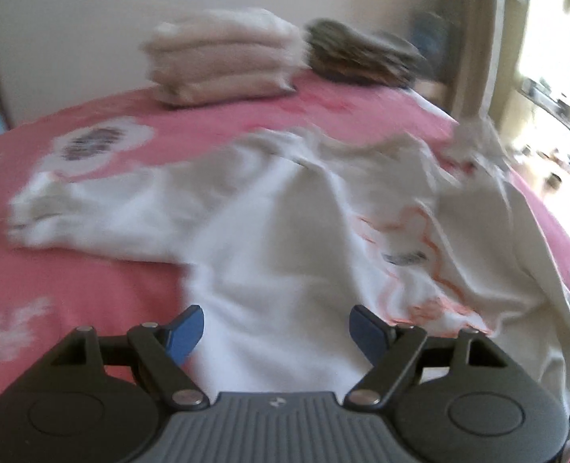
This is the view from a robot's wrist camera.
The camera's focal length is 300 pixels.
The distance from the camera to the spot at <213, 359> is 22.0 centimeters.
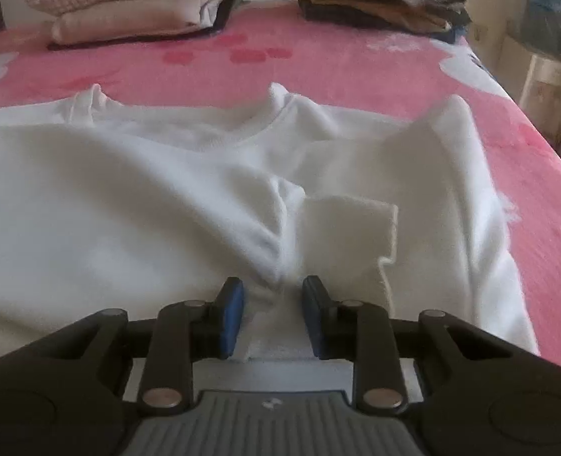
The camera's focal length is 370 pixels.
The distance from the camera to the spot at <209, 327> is 9.1 centimeters.
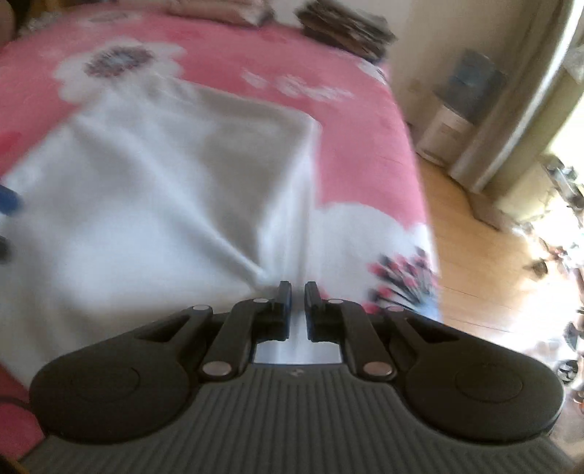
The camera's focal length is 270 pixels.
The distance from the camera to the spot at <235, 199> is 16.4 centimeters.
